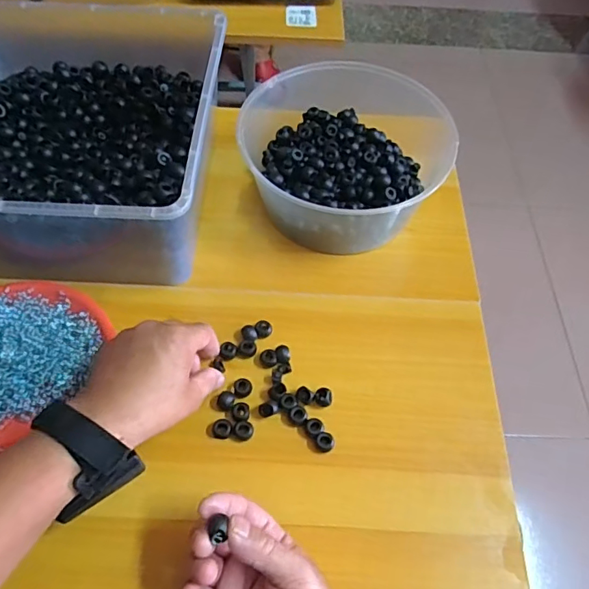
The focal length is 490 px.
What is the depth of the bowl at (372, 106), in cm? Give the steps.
Edge pixels: (236, 142), (458, 142)
True size ~ 25.4 cm
Size in pixels = 458 - 236 = 222 px
Distance from the camera = focal length * true size / size in pixels = 490 * 25.4 / 222 = 56.1 cm
